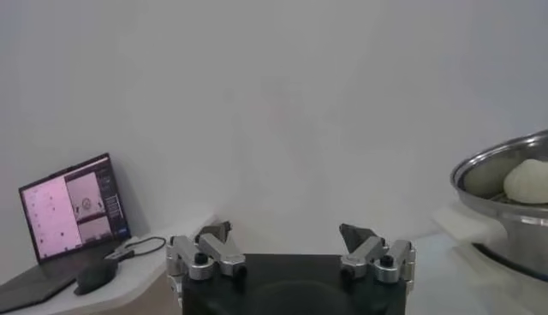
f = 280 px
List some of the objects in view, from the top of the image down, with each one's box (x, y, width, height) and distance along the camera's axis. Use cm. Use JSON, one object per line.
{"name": "metal steamer pot", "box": [450, 130, 98, 145], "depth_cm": 41.9}
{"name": "laptop", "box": [0, 153, 131, 160], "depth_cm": 84.3}
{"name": "white steamed bun", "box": [503, 159, 45, 45], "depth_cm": 38.2}
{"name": "black computer mouse", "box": [74, 259, 44, 36], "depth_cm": 52.0}

